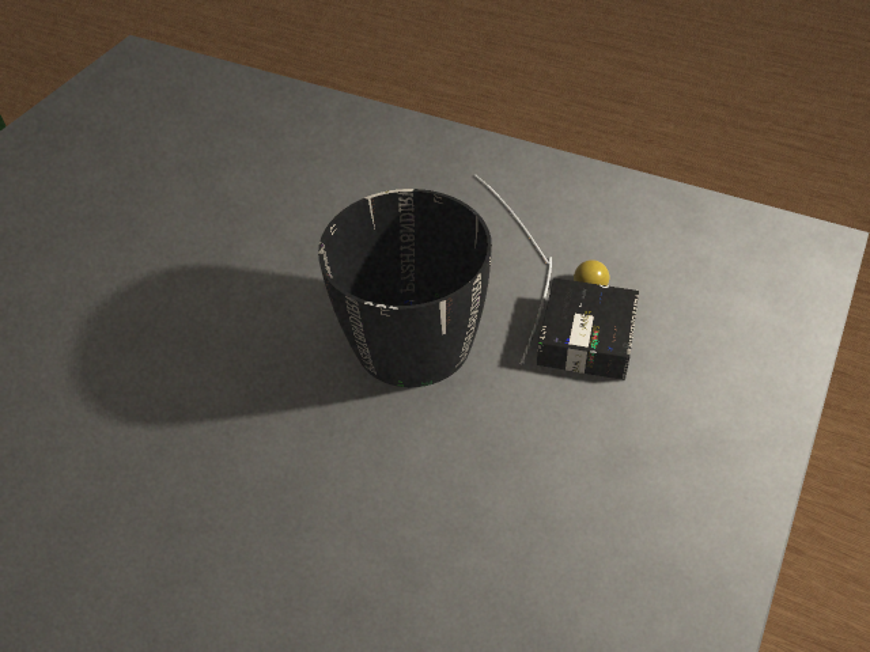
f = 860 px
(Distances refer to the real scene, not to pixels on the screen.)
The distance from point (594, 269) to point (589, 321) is 0.08 m.
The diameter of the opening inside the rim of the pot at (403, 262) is 0.16 m.
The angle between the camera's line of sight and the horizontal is 49°.
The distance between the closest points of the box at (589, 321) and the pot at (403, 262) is 0.06 m.
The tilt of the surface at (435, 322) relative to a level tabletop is 86°.
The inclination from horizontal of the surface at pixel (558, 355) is 90°.
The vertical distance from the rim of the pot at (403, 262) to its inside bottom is 0.14 m.
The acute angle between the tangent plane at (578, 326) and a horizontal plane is 0°.
